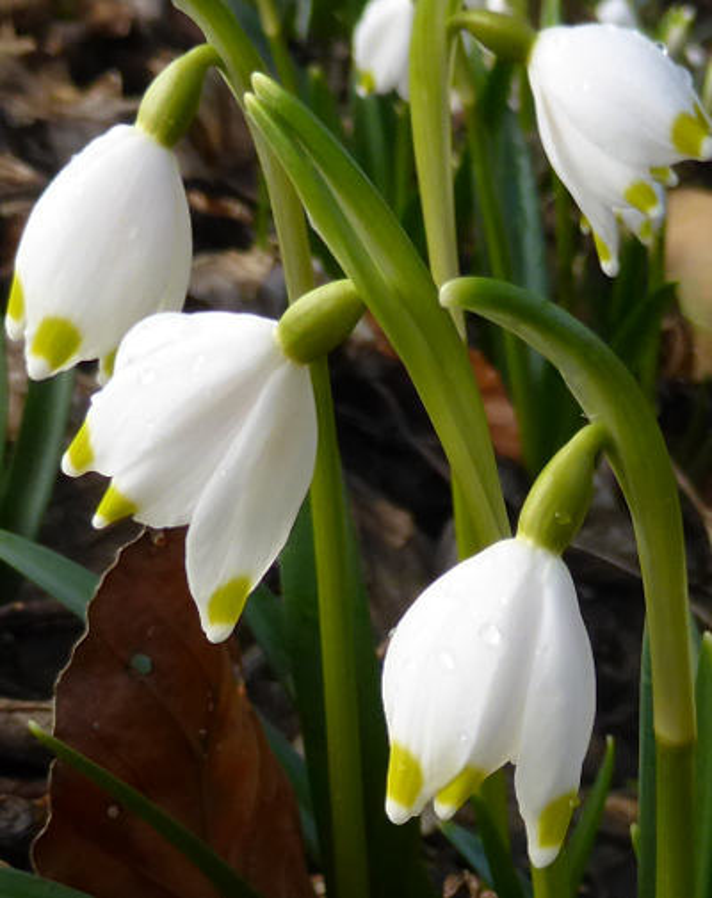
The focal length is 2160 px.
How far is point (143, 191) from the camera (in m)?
0.179
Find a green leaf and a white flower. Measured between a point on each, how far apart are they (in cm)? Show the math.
Green leaf: pixel (388, 287), depth ≈ 15.9 cm
White flower: pixel (205, 447), depth ≈ 16.2 cm
Difference across the image ≈ 1.8 cm
Depth difference = 16.2 - 15.9 = 0.3 cm
Distance = √(difference across the image² + depth difference²) = √(1.8² + 0.3²) = 1.8 cm
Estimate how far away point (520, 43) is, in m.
0.184
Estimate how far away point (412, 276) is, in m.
0.159
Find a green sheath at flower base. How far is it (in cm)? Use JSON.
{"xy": [563, 493], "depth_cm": 14.9}
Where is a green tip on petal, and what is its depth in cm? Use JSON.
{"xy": [403, 783], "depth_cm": 14.8}
